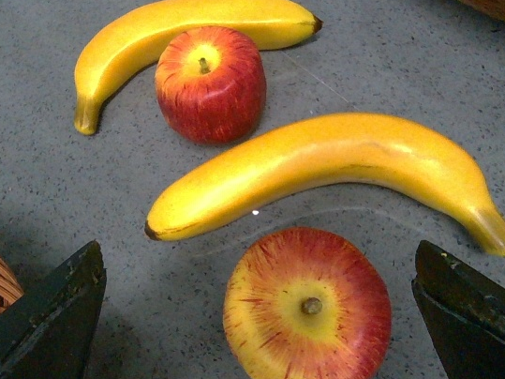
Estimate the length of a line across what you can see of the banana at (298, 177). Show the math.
Real size ≈ 15.6 cm
Endpoints: (189, 172), (486, 186)
Apparent size = √((486 − 189)² + (186 − 172)²) = 297 px
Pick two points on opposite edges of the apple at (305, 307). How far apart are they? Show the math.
Real size ≈ 6.3 cm
Endpoints: (224, 307), (390, 307)
Apparent size = 390 − 224 = 166 px
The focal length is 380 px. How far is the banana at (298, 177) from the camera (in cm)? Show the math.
Depth = focal length × real size ÷ apparent size = 380 × 15.6 ÷ 297 = 20.0 cm
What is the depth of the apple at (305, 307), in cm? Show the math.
Depth = focal length × real size ÷ apparent size = 380 × 6.3 ÷ 166 = 14.4 cm
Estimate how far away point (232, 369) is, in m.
0.191
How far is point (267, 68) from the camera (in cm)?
28.5
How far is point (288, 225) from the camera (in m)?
0.223
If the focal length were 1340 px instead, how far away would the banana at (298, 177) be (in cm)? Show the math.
Depth = focal length × real size ÷ apparent size = 1340 × 15.6 ÷ 297 = 70.4 cm
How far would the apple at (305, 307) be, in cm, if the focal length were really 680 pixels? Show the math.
Depth = focal length × real size ÷ apparent size = 680 × 6.3 ÷ 166 = 25.8 cm
